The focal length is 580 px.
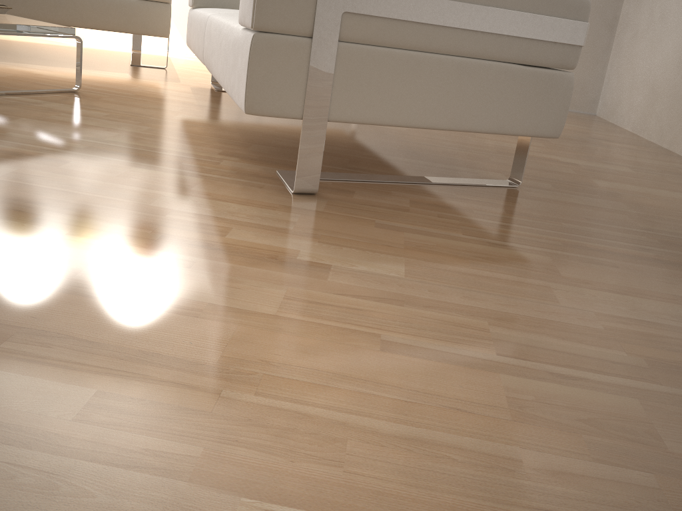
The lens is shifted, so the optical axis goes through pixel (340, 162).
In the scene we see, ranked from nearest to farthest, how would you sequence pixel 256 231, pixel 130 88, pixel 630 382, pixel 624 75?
pixel 630 382, pixel 256 231, pixel 130 88, pixel 624 75

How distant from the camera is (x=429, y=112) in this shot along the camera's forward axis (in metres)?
1.46

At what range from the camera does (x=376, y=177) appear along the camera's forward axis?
1.66 meters

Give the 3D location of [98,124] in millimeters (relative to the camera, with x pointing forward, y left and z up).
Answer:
(1835, 762, 118)

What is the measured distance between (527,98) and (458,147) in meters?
0.75

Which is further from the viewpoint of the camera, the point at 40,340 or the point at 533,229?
the point at 533,229

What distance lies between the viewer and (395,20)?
1371 millimetres

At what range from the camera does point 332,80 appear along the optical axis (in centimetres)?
136

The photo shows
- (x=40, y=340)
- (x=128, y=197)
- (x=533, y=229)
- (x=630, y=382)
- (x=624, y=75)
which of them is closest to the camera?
(x=40, y=340)

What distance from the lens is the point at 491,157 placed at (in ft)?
7.17

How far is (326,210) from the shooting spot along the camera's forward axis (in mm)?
1332

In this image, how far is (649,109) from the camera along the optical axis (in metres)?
3.32

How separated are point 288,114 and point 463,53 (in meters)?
0.47

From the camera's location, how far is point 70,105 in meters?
2.06

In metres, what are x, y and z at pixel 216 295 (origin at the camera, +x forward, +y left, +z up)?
(0.88, 0.19, -0.20)

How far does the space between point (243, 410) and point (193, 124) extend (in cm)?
151

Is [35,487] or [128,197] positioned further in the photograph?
[128,197]

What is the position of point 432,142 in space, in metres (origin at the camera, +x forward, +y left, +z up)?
(2.31, -0.36, 0.08)

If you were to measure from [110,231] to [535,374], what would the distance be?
2.46ft

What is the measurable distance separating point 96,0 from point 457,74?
2327 mm

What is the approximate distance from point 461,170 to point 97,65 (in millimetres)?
2168

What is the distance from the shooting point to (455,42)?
1436 mm

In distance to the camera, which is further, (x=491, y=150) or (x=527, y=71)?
(x=491, y=150)
